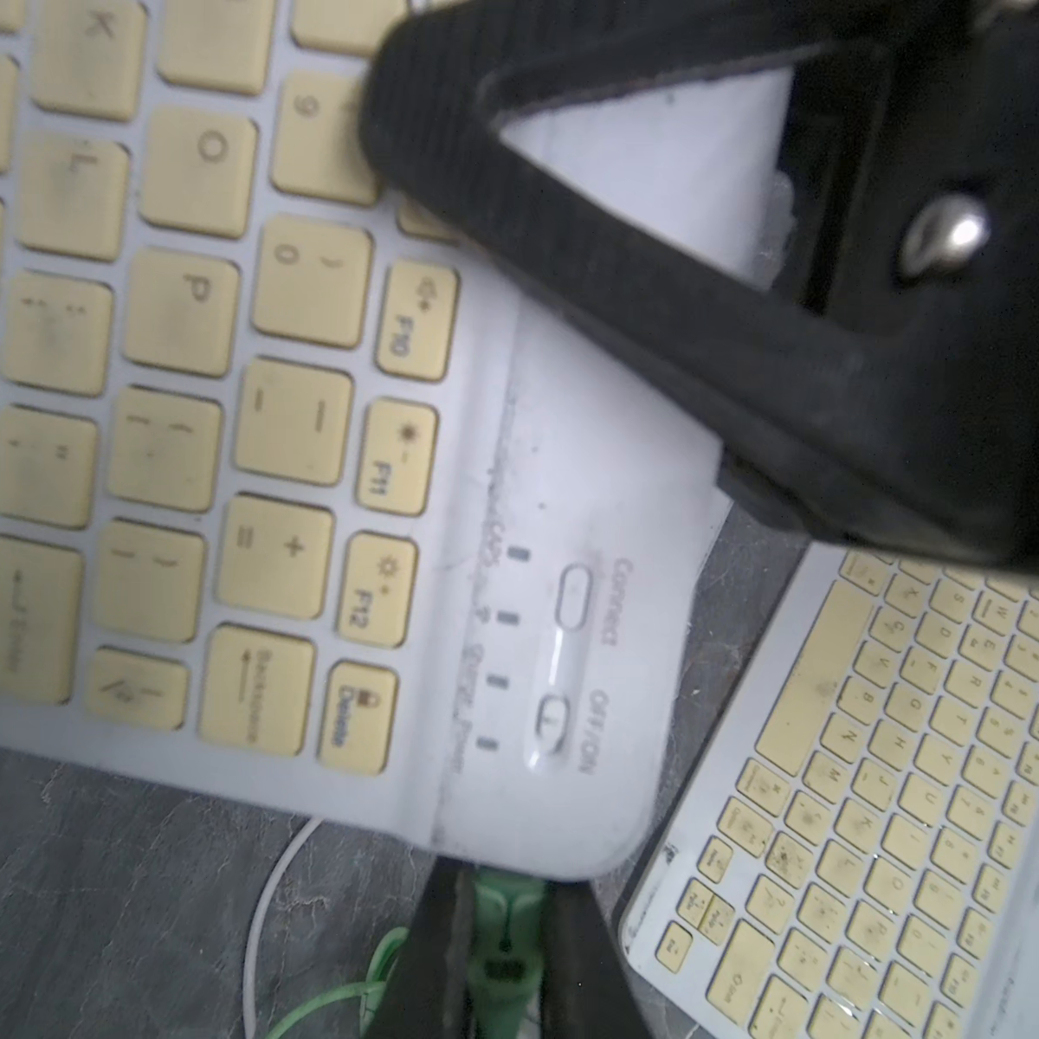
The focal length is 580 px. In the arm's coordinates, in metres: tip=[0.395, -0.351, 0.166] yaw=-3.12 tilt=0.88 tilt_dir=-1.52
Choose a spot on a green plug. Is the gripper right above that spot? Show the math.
Green plug: at (504, 945)
Spot straight below the gripper: (510, 854)
Error right in the image ≈ 0.000 m
Error up in the image ≈ -0.009 m
Image right, in the arm's axes = (cos(yaw), sin(yaw)) = (cos(-3.12), sin(-3.12)) = (-1.000, -0.022)
Image up, in the arm's axes = (-sin(yaw), cos(yaw)) = (0.022, -1.000)
Move = error right × image right + error up × image up = 0.000 × (-1.000, -0.022) + (-0.009) × (0.022, -1.000) = (0.000, 0.009) m
Goal = tip + move = (0.395, -0.351) + (0.000, 0.009) = (0.395, -0.342) m
Distance to move = √(0.000² + 0.009²) = 0.009 m
Lined up (within 0.02 m)? 0.009 < 0.02, so yes
